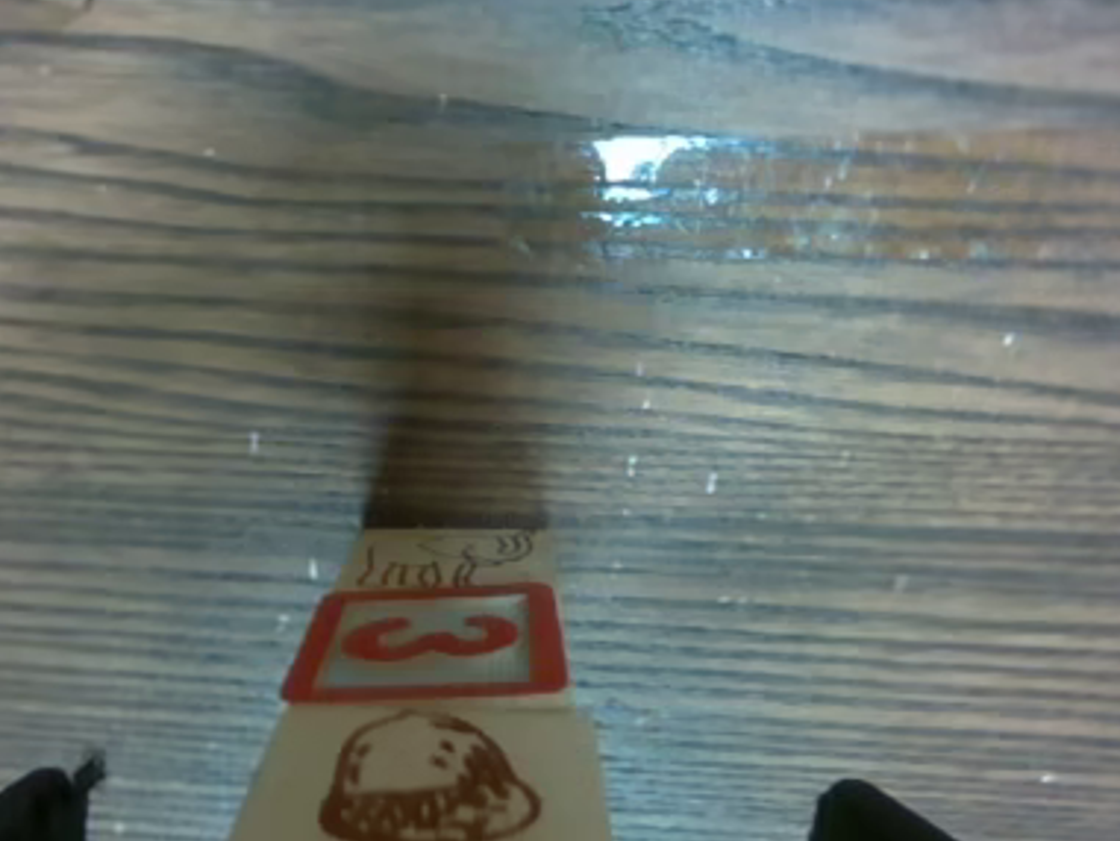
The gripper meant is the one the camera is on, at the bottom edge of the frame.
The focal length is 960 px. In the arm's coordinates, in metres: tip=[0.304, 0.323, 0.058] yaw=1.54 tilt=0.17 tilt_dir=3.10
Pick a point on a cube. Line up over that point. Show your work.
Cube: at (418, 824)
Going straight down, the gripper lands at: (474, 592)
Gap right in the picture ≈ -0.003 m
Gap up in the picture ≈ 0.012 m (measured in the arm's xy plane; from this camera angle, the point appears below the landing spot)
Picture right, in the arm's axes = (cos(yaw), sin(yaw)) = (cos(1.54), sin(1.54)) = (0.031, 1.000)
Picture up, in the arm's axes = (-sin(yaw), cos(yaw)) = (-1.000, 0.031)
Move = gap right × picture right + gap up × picture up = -0.003 × (0.031, 1.000) + 0.012 × (-1.000, 0.031) = (-0.012, -0.003) m
Goal = tip + move = (0.304, 0.323) + (-0.012, -0.003) = (0.292, 0.320) m
Length of the move = √((-0.012)² + (-0.003)²) = 0.012 m
Lined up before moving (within 0.02 m)? 0.012 < 0.02, so yes
